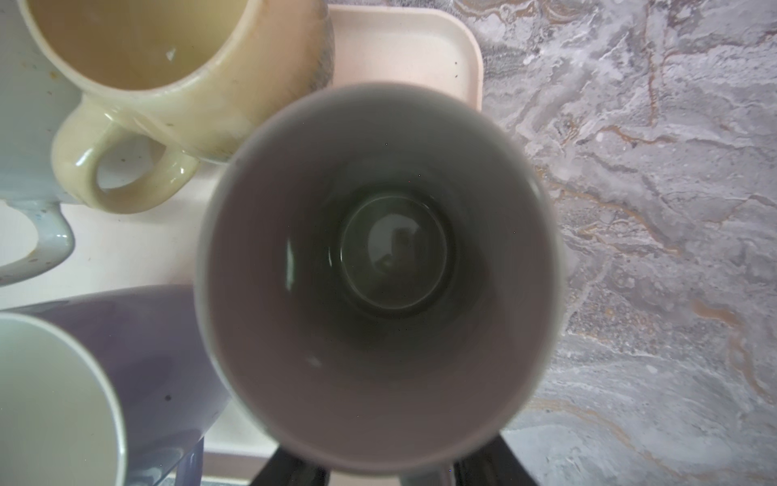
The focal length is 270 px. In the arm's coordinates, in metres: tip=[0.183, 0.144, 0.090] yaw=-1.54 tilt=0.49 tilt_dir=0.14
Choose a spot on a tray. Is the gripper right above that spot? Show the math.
Tray: at (420, 37)
Going straight down, the gripper lands at: (394, 324)
Gap right in the picture ≈ 0.016 m
Gap up in the picture ≈ 0.167 m
Picture right, in the arm's axes = (cos(yaw), sin(yaw)) = (cos(-1.54), sin(-1.54)) = (0.031, -1.000)
Picture up, in the arm's axes = (-sin(yaw), cos(yaw)) = (1.000, 0.031)
Move = gap right × picture right + gap up × picture up = 0.016 × (0.031, -1.000) + 0.167 × (1.000, 0.031) = (0.167, -0.011) m
New position = tip + move = (0.183, 0.144) + (0.167, -0.011) = (0.350, 0.133) m
Length of the move = √(0.167² + (-0.011)²) = 0.167 m
Lined up (within 0.02 m)? 0.167 ≥ 0.02, so no
